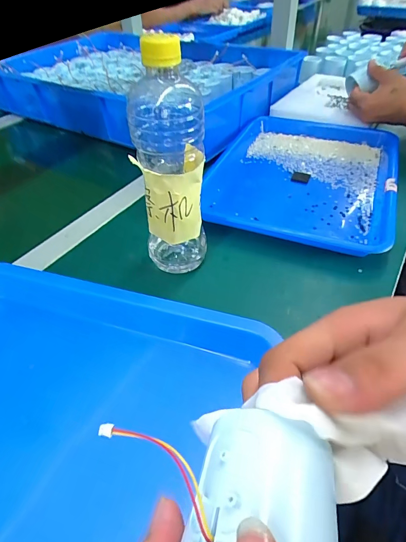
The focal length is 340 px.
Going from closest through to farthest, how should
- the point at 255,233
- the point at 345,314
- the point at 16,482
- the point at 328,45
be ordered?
the point at 345,314
the point at 16,482
the point at 255,233
the point at 328,45

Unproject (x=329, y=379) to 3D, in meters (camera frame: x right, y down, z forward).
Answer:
(0.050, 0.043, 0.135)

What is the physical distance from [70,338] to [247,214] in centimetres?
26.3

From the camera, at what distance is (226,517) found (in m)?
0.11

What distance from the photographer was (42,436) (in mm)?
288

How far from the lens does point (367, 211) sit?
0.46 metres

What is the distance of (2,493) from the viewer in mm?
257

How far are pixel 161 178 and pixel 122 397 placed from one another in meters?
0.20

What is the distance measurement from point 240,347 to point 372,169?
1.328 feet

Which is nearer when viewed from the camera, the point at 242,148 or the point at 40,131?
the point at 242,148

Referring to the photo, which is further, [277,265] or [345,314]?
[277,265]

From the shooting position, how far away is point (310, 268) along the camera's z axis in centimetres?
39.8

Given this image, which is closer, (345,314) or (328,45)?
(345,314)

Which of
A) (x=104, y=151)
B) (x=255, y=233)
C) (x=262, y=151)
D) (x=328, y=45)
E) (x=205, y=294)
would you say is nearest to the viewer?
(x=205, y=294)

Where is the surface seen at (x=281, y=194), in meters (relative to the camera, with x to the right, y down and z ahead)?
(0.113, -0.111, 0.496)

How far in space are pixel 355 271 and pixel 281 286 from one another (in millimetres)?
88

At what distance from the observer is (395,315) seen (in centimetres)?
16.3

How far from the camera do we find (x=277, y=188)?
0.51m

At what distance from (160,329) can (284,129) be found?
0.49 metres

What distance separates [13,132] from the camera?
2.512ft

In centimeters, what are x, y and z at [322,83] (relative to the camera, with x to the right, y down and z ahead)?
(27.6, -43.3, 79.3)

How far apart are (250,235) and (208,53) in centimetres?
55.1

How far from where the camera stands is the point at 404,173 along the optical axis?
20.86 inches
